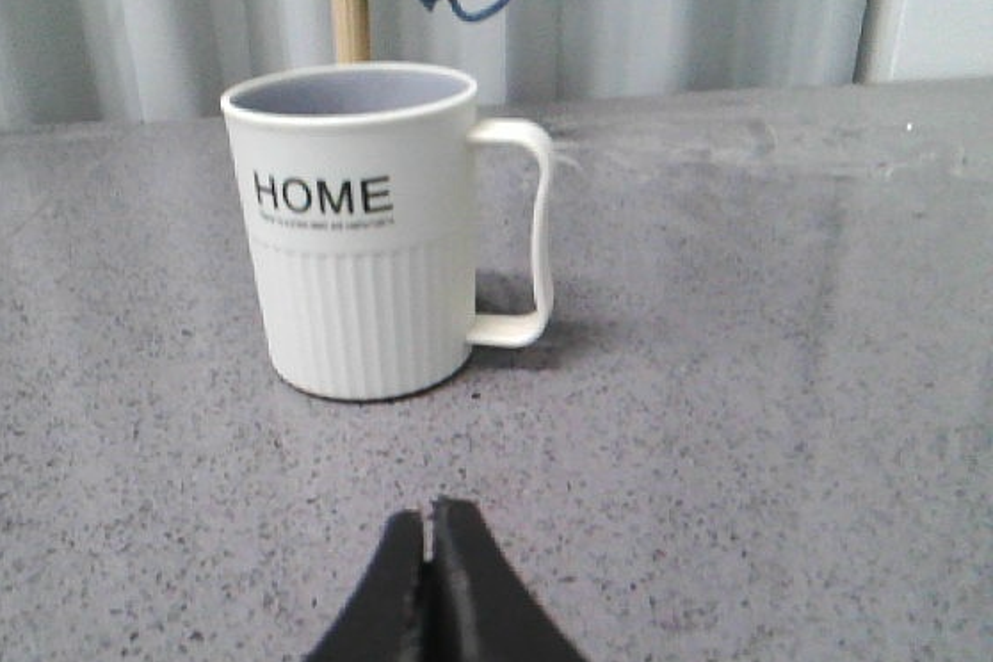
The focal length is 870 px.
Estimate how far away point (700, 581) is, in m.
0.21
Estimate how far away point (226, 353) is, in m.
0.33
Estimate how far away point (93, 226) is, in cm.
46.6
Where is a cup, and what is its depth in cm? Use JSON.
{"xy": [371, 228], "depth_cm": 25.5}
